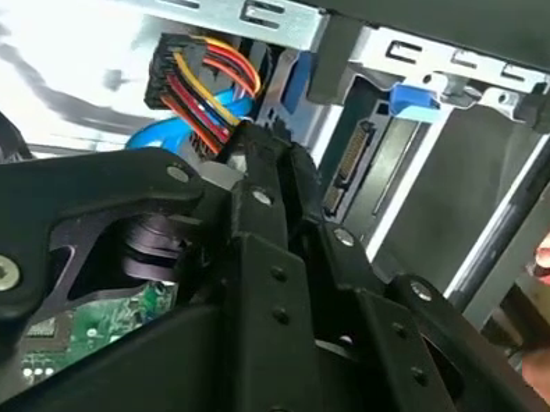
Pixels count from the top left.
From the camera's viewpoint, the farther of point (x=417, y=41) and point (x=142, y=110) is point (x=142, y=110).
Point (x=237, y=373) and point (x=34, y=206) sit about 40 mm from each other.
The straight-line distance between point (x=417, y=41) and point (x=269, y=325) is 113 mm.
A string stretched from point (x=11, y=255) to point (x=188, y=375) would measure 28 mm.
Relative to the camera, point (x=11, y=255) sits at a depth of 71 mm.
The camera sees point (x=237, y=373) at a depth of 69 mm.
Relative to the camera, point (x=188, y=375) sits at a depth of 73 mm.
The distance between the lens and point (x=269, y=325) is 79 mm.
